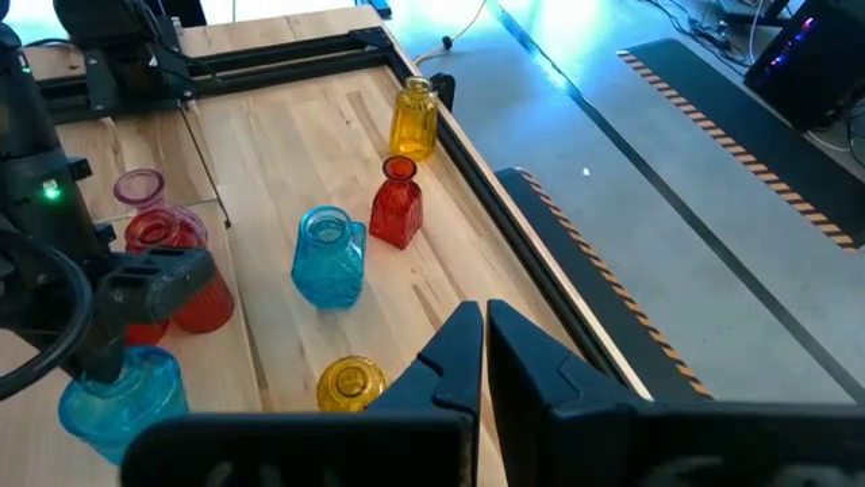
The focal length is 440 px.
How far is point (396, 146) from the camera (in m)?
0.617
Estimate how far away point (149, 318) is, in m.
0.224
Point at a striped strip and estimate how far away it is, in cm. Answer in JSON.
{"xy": [725, 141], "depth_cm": 215.6}
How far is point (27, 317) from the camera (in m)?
0.236
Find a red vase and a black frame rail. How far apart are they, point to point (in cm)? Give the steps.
Red vase: pixel (398, 204), depth ≈ 49.4 cm
Black frame rail: pixel (235, 72), depth ≈ 66.9 cm
Gap across the image ≈ 34.6 cm
Depth gap = 66.9 - 49.4 = 17.5 cm
Total distance = √(gap across the image² + depth gap²) = √(34.6² + 17.5²) = 38.8 cm
